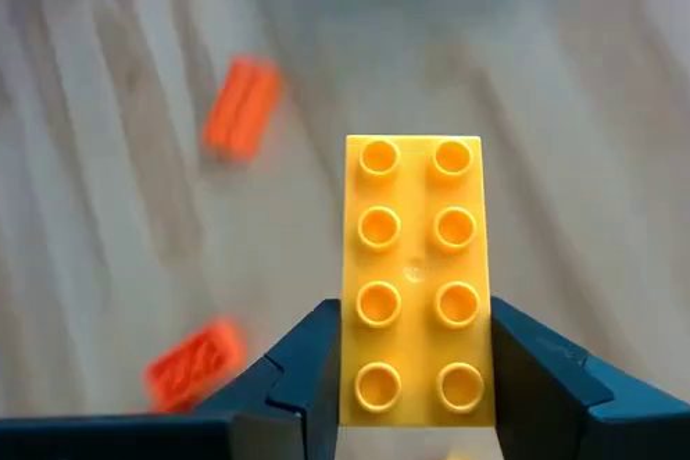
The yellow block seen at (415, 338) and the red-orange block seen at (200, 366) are 23.9 cm apart.
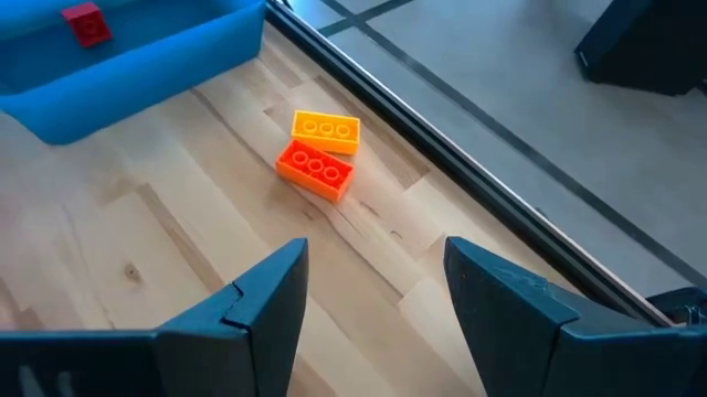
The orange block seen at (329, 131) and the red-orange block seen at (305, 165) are 4.5 cm apart.
